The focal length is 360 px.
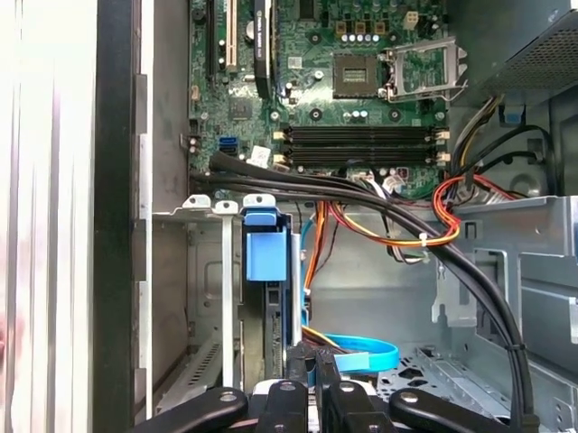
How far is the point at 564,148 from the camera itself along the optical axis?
1.083 ft

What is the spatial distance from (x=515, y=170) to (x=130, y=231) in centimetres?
35.0

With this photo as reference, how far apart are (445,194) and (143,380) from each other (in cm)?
28.3

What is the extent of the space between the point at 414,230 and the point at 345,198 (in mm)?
56

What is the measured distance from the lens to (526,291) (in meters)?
0.23

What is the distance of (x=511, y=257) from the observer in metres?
0.24

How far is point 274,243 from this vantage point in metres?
0.20

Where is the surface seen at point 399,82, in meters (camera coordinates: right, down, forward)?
(0.103, -0.129, 0.333)

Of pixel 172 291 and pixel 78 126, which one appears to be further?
pixel 78 126

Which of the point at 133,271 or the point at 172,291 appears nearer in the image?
the point at 133,271

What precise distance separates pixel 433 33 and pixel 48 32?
382 millimetres

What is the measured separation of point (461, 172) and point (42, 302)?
41.7 centimetres

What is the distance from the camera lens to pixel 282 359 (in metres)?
0.20

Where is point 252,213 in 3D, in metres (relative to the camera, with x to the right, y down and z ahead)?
(-0.020, -0.004, 0.192)

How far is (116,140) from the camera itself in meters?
0.18

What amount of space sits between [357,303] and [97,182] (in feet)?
0.84

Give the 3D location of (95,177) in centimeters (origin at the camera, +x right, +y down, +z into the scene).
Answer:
(-9.7, -2.2, 17.8)

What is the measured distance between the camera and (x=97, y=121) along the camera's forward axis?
17.9 centimetres

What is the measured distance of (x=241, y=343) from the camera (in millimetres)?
196

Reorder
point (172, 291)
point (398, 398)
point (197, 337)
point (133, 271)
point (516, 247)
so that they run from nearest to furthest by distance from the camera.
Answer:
point (398, 398), point (133, 271), point (516, 247), point (172, 291), point (197, 337)

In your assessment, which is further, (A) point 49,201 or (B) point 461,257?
(A) point 49,201

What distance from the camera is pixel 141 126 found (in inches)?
7.29

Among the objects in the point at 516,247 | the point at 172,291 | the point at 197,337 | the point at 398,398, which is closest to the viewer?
the point at 398,398
